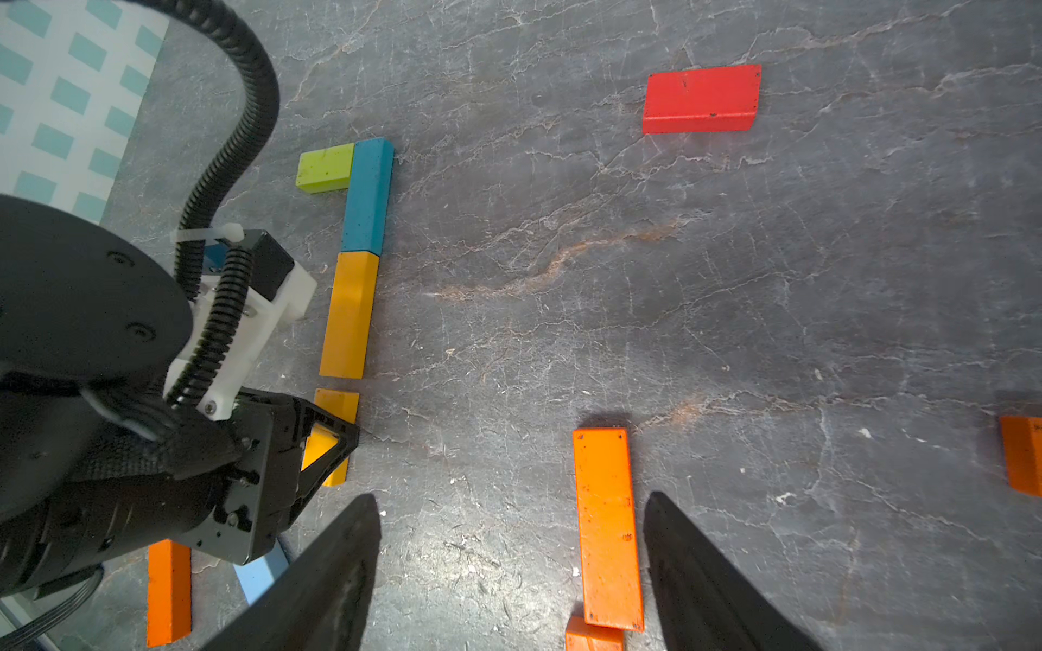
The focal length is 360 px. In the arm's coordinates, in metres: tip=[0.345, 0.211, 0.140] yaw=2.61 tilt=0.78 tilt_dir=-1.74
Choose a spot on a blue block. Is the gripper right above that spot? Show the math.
Blue block: pixel (368, 194)
Going straight down, the gripper lands at: (583, 467)
Gap right in the picture ≈ -0.162 m
Gap up in the picture ≈ 0.182 m
Picture right, in the arm's axes = (cos(yaw), sin(yaw)) = (cos(2.61), sin(2.61)) = (-0.862, 0.507)
Picture up, in the arm's axes = (-sin(yaw), cos(yaw)) = (-0.507, -0.862)
Move = gap right × picture right + gap up × picture up = -0.162 × (-0.862, 0.507) + 0.182 × (-0.507, -0.862) = (0.047, -0.239) m
Target = tip + move = (0.345, 0.211) + (0.047, -0.239) = (0.392, -0.028) m
Distance to move = √(0.047² + (-0.239)²) = 0.244 m
Lined up (within 0.02 m)? 0.244 ≥ 0.02, so no
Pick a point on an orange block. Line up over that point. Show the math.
Orange block: pixel (605, 524)
Going straight down, the gripper lands at: (583, 467)
Gap right in the picture ≈ 0.010 m
Gap up in the picture ≈ -0.027 m
Picture right, in the arm's axes = (cos(yaw), sin(yaw)) = (cos(2.61), sin(2.61)) = (-0.862, 0.507)
Picture up, in the arm's axes = (-sin(yaw), cos(yaw)) = (-0.507, -0.862)
Move = gap right × picture right + gap up × picture up = 0.010 × (-0.862, 0.507) + (-0.027) × (-0.507, -0.862) = (0.005, 0.028) m
Target = tip + move = (0.345, 0.211) + (0.005, 0.028) = (0.350, 0.239) m
Distance to move = √(0.005² + 0.028²) = 0.028 m
Lined up before the move (within 0.02 m)? 0.028 ≥ 0.02, so no
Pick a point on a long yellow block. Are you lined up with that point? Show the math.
Long yellow block: pixel (349, 312)
Going straight down, the gripper lands at: (583, 467)
Gap right in the picture ≈ -0.173 m
Gap up in the picture ≈ 0.094 m
Picture right, in the arm's axes = (cos(yaw), sin(yaw)) = (cos(2.61), sin(2.61)) = (-0.862, 0.507)
Picture up, in the arm's axes = (-sin(yaw), cos(yaw)) = (-0.507, -0.862)
Move = gap right × picture right + gap up × picture up = -0.173 × (-0.862, 0.507) + 0.094 × (-0.507, -0.862) = (0.101, -0.169) m
Target = tip + move = (0.345, 0.211) + (0.101, -0.169) = (0.446, 0.042) m
Distance to move = √(0.101² + (-0.169)²) = 0.197 m
Lined up (within 0.02 m)? 0.197 ≥ 0.02, so no
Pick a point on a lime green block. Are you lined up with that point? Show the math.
Lime green block: pixel (326, 167)
Going straight down, the gripper lands at: (583, 467)
Gap right in the picture ≈ -0.209 m
Gap up in the picture ≈ 0.215 m
Picture right, in the arm's axes = (cos(yaw), sin(yaw)) = (cos(2.61), sin(2.61)) = (-0.862, 0.507)
Picture up, in the arm's axes = (-sin(yaw), cos(yaw)) = (-0.507, -0.862)
Move = gap right × picture right + gap up × picture up = -0.209 × (-0.862, 0.507) + 0.215 × (-0.507, -0.862) = (0.071, -0.291) m
Target = tip + move = (0.345, 0.211) + (0.071, -0.291) = (0.416, -0.080) m
Distance to move = √(0.071² + (-0.291)²) = 0.300 m
Lined up (within 0.02 m)? 0.300 ≥ 0.02, so no
